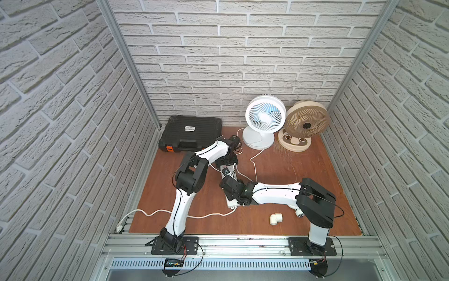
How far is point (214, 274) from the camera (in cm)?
109.2
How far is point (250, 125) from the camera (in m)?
0.988
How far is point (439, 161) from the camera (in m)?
0.541
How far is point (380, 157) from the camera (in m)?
0.760
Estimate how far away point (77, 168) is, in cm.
60.3
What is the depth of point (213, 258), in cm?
72.9
